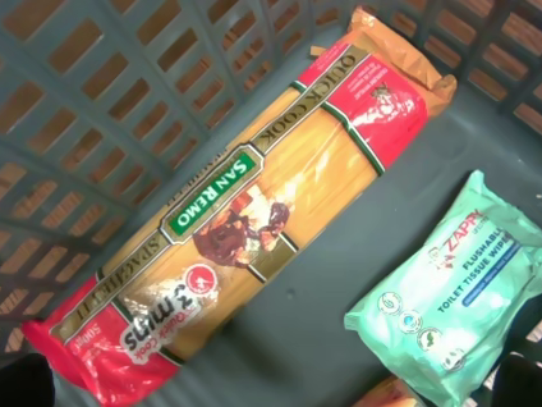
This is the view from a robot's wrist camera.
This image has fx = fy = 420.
- If something were placed exactly halfway between the long spaghetti packet at [320, 145] and the green wipes pack, would it appear to the right of the long spaghetti packet at [320, 145]?
- yes
- Should an alarm that triggers when the green wipes pack is right of the gripper in the camera view stay silent?
- no
